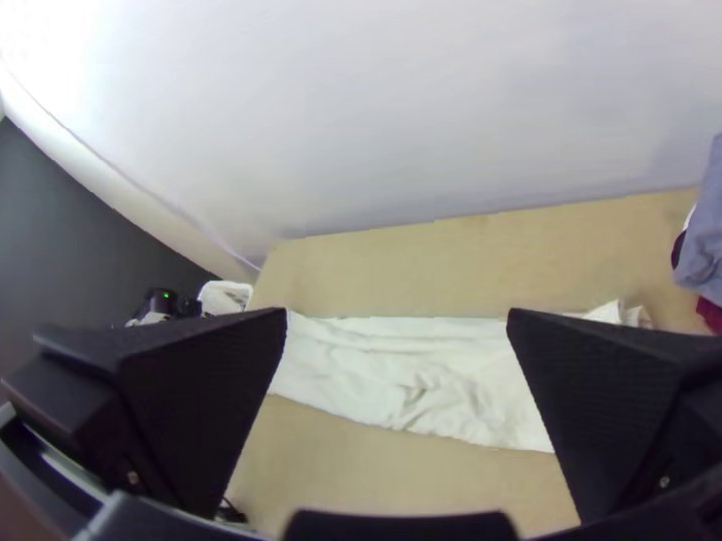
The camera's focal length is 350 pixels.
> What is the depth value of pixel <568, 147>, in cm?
~39.3cm
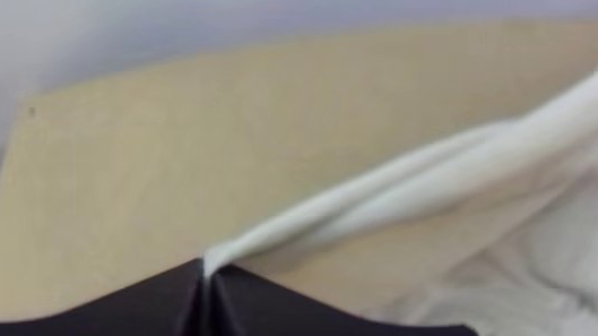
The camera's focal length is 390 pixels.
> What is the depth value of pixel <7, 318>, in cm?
~24.3cm
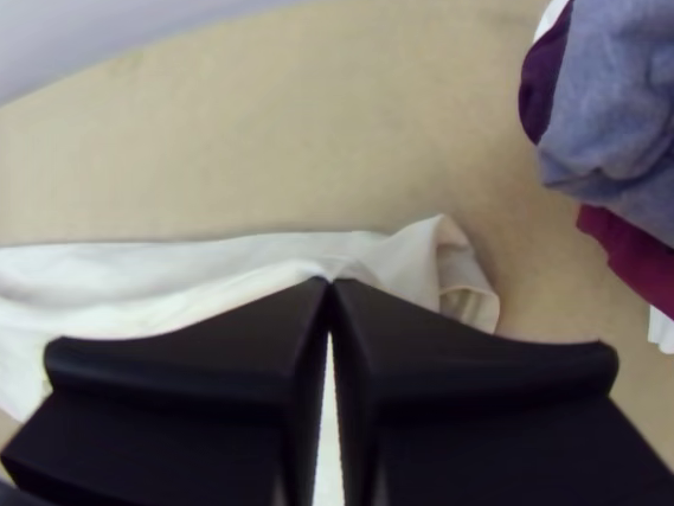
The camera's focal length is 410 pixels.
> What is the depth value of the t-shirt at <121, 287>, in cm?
~26.1cm
